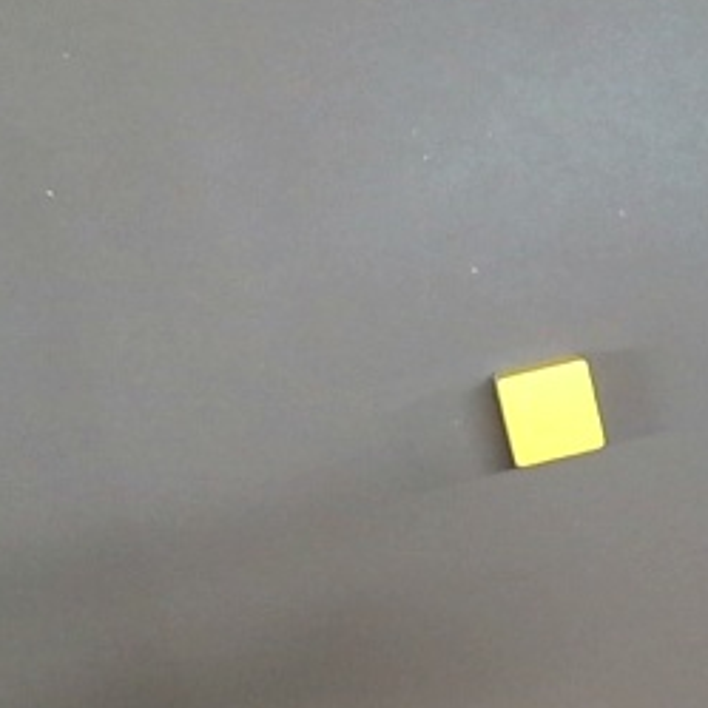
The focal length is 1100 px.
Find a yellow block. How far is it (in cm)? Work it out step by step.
Location: (550, 402)
Endpoints: (538, 364), (561, 455)
Size in pixels = √((561 − 538)² + (455 − 364)²) = 94 px
True size ≈ 5.2 cm
Distance from the camera = focal length × true size / size in pixels = 1100 × 5.2 / 94 = 60.9 cm
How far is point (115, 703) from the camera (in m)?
0.68
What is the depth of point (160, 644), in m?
0.67
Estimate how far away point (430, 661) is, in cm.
67.3
